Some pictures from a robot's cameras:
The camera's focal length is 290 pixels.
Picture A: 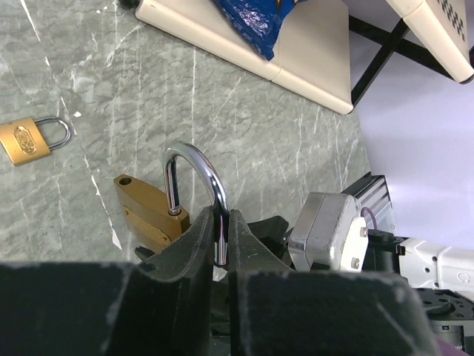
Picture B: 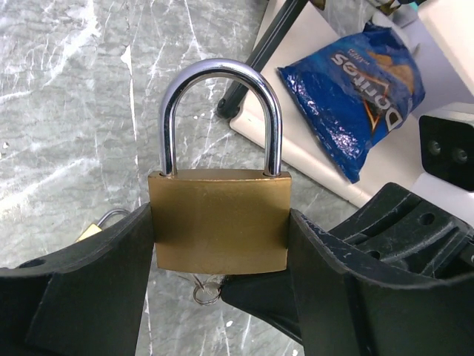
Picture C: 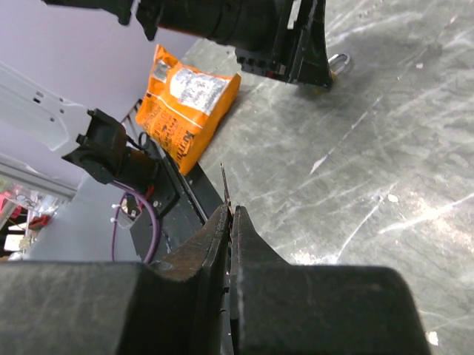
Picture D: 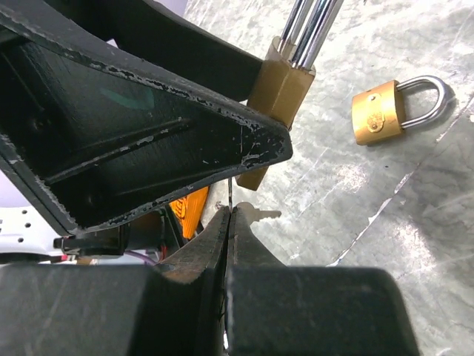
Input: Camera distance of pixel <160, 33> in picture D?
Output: 0.145 metres.
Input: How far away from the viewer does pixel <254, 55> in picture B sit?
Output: 0.308 metres.
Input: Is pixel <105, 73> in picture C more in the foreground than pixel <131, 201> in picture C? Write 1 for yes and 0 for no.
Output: 0
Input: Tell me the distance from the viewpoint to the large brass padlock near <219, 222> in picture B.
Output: 0.134 metres.
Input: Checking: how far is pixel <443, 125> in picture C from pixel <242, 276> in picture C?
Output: 0.284 metres.
